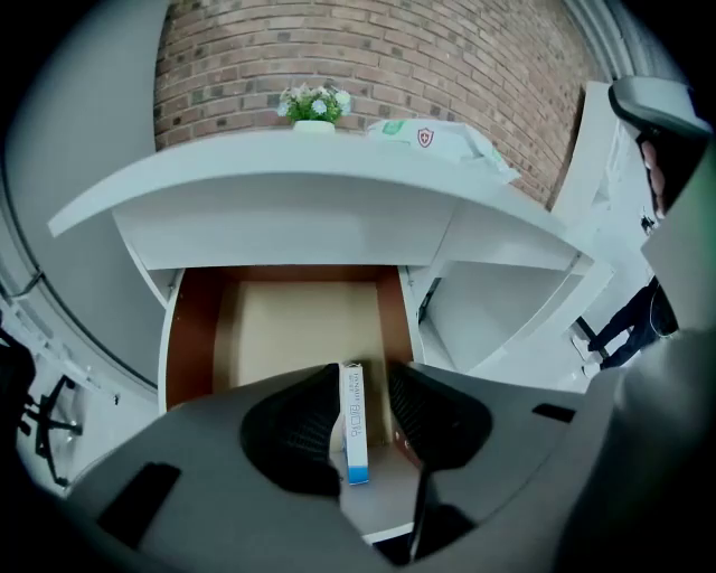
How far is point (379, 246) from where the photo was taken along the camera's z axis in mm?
142

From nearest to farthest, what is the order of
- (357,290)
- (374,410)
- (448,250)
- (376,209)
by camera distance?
(376,209), (448,250), (374,410), (357,290)

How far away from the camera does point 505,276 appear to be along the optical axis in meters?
0.49

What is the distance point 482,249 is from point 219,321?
0.41 m

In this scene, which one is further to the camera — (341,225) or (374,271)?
(374,271)

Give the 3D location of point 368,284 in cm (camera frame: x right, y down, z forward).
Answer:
(1.8, 0.0, 31.0)

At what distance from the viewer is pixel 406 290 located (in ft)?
0.67

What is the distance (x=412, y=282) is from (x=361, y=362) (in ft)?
0.48

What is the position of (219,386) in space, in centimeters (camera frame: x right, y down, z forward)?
(-22.9, 16.8, 20.6)

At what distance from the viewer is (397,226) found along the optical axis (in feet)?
0.42

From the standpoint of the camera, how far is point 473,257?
18.0 centimetres

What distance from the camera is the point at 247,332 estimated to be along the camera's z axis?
0.25 meters

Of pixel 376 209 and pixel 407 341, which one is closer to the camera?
pixel 376 209

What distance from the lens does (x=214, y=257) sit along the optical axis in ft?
0.37

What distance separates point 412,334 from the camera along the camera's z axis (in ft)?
0.60

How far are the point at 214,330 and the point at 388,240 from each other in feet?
1.03

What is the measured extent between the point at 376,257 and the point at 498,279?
0.62 metres
